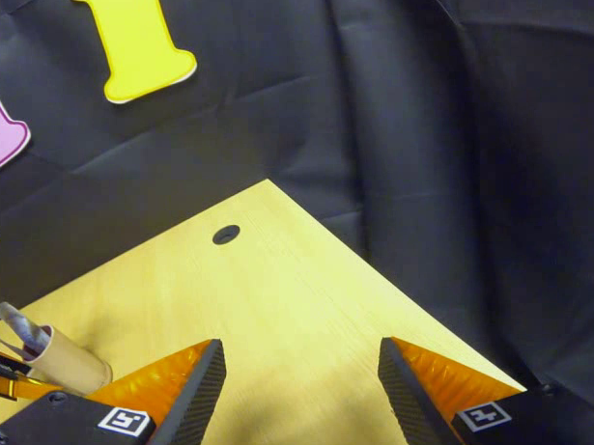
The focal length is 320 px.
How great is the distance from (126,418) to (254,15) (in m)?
0.587

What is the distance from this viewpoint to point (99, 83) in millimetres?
386

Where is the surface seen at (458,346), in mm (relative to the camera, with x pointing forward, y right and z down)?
(240, 148, 130)

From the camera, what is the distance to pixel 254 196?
638 mm

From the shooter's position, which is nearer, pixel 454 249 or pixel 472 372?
pixel 472 372

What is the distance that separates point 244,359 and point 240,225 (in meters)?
0.301

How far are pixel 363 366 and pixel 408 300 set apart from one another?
0.094 meters

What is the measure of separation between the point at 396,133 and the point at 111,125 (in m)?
0.499

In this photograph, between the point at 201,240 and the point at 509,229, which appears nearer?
the point at 509,229

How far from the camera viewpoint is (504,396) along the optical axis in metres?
0.075

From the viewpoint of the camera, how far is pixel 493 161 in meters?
0.417

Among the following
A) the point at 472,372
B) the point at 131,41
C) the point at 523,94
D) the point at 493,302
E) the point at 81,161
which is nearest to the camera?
the point at 472,372

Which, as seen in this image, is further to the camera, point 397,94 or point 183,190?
point 183,190

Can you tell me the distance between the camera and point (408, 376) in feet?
0.339

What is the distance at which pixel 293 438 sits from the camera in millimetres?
214

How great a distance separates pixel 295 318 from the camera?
343 mm

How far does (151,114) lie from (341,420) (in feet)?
1.829

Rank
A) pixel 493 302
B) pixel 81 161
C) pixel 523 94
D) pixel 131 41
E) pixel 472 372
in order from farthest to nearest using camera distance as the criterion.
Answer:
pixel 493 302 → pixel 81 161 → pixel 131 41 → pixel 523 94 → pixel 472 372

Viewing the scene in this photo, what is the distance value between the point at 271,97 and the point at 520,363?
0.877 meters

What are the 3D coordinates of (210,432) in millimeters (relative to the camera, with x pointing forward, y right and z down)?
(233, -83, 234)

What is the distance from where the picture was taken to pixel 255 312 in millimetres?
368

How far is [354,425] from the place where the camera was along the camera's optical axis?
0.692 feet

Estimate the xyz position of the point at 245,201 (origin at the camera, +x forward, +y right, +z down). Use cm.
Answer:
(63.1, -10.5, -4.8)
